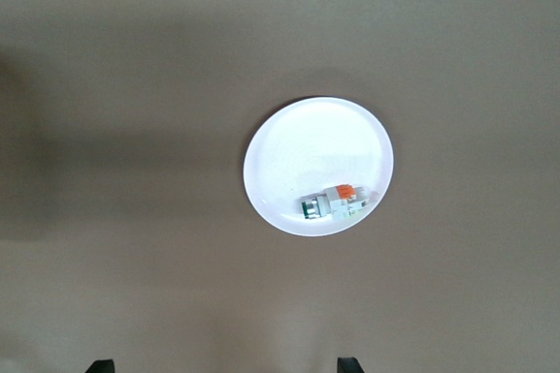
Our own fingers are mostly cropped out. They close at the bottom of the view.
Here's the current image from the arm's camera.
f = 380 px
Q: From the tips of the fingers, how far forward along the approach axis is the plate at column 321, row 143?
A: Approx. 31.7 cm.
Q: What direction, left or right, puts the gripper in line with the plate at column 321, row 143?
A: Right.
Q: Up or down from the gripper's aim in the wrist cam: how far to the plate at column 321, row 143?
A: Up 12.8 cm.
